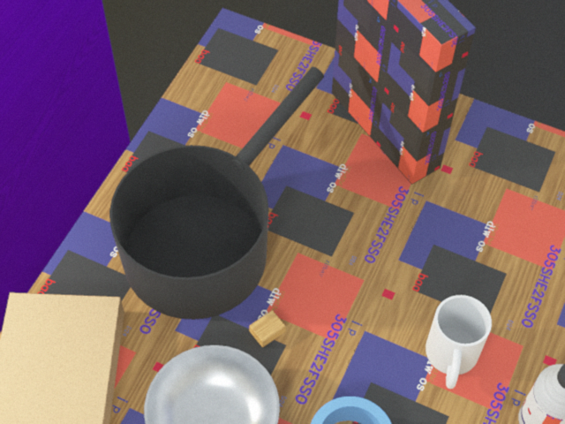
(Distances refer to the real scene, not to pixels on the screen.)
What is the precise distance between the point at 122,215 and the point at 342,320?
0.320 m

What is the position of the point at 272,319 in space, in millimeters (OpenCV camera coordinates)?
(-13, 138, 1297)

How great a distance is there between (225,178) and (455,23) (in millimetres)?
374

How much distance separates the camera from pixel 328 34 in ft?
7.905

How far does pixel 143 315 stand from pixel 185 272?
0.267 feet

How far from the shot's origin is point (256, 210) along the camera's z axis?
1.358 meters

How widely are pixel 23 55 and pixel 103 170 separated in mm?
487

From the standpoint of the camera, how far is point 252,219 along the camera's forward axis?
139.4 centimetres

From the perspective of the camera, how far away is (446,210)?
1.409 metres

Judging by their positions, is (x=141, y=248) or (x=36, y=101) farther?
(x=36, y=101)

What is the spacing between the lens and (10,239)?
177.4cm

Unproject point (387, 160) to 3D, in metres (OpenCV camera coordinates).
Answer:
(0.152, -0.074, 1.454)

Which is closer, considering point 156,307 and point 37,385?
point 37,385

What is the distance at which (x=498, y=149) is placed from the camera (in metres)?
1.465

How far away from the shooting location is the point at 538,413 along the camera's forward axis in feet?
3.862

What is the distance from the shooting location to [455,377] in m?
1.207
